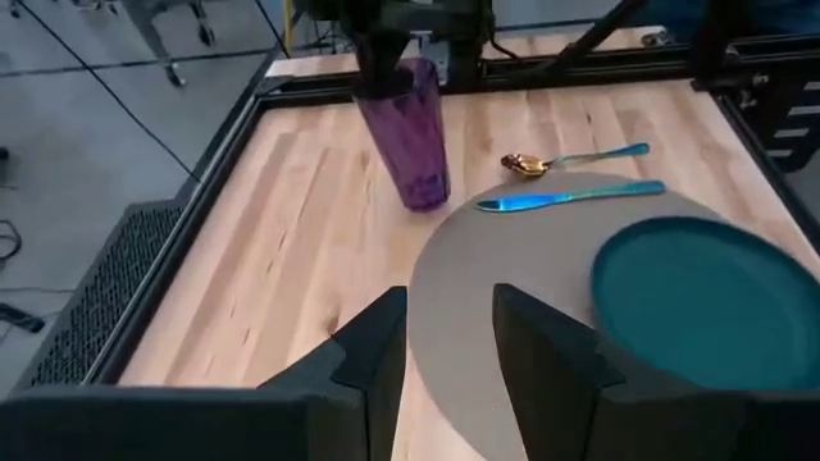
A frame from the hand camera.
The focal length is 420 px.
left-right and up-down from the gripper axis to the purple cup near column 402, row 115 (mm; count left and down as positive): 22, -26
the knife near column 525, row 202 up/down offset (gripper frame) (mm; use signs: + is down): 85
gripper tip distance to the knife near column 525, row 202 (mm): 440
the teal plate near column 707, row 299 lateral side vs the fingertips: right
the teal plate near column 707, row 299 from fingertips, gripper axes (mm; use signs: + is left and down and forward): -276, 140, 260
